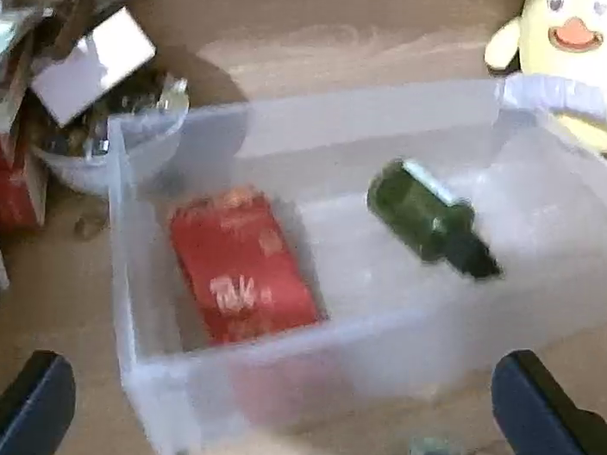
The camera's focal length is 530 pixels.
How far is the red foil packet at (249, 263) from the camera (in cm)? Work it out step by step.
Actual size: about 5.5 cm
Edges: (189, 287), (288, 248)
Size in the image = sqrt((288 - 189)^2 + (287 - 248)^2) = 106 px
Distance from the camera = focal length * actual size / size in the image = 530 * 5.5 / 106 = 27.5 cm
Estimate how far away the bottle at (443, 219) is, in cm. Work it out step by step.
Actual size: about 3.9 cm
Edges: (412, 251), (462, 201)
Size in the image = sqrt((462 - 412)^2 + (251 - 201)^2) = 71 px
Distance from the camera = focal length * actual size / size in the image = 530 * 3.9 / 71 = 29.1 cm
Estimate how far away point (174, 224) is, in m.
0.28
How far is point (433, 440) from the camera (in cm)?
20.4
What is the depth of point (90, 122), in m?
0.30
